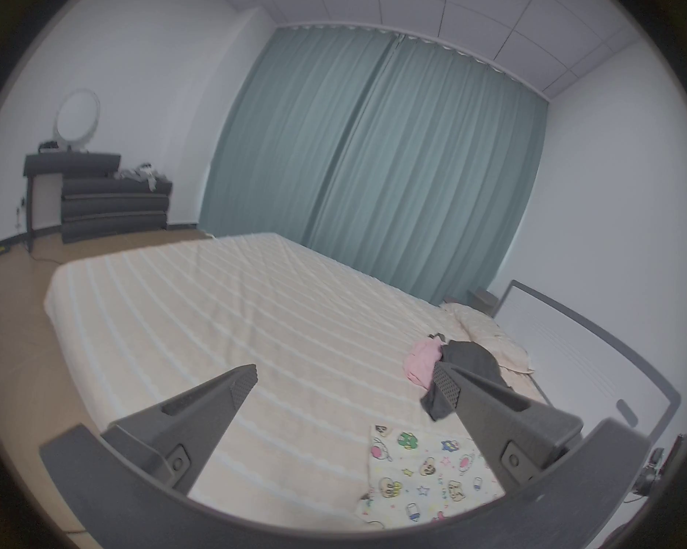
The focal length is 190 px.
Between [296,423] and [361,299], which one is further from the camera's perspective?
[361,299]

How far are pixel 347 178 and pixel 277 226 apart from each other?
2.613ft

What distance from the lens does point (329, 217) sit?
1654 millimetres

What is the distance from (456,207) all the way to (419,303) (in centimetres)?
90.9

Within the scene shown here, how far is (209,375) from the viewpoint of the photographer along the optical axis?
31.2 cm

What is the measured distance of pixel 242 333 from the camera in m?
0.459

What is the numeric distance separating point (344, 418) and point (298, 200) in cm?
169.7

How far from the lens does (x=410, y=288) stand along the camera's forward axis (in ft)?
5.414

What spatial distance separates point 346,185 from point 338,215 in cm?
27.2

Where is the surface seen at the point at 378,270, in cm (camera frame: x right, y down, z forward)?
(31.3, -3.9, 167.3)

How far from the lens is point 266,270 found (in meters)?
0.860

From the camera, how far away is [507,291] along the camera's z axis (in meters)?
1.211

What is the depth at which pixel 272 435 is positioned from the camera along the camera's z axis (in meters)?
0.262

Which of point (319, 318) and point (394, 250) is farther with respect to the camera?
point (394, 250)

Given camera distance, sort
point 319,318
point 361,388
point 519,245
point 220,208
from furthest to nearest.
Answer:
point 220,208, point 519,245, point 319,318, point 361,388

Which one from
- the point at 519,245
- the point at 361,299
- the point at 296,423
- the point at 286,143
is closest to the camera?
the point at 296,423

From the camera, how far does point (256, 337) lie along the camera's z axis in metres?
0.471

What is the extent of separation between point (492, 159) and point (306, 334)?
200.1 centimetres

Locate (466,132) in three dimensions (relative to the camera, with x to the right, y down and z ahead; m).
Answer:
(1.078, -1.245, 1.241)

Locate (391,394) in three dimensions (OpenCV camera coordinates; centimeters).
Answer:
(13.0, 32.4, 45.1)

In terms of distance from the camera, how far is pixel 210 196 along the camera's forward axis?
6.047 feet

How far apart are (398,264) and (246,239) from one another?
1214mm

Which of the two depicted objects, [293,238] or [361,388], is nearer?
[361,388]
